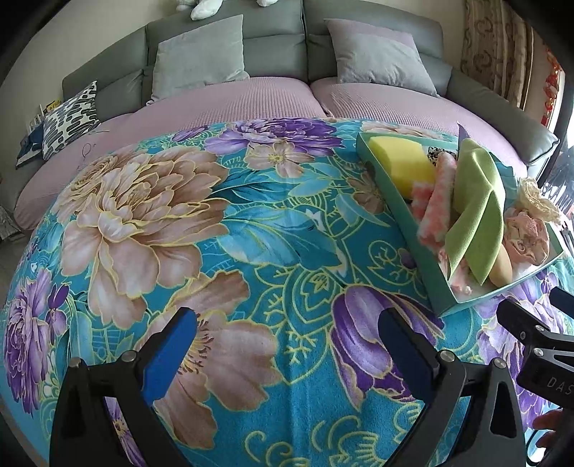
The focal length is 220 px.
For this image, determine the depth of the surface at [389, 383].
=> 11.4 centimeters from the camera.
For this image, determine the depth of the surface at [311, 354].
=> 13.2 centimeters from the camera.
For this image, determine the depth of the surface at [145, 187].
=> 24.2 centimeters from the camera.
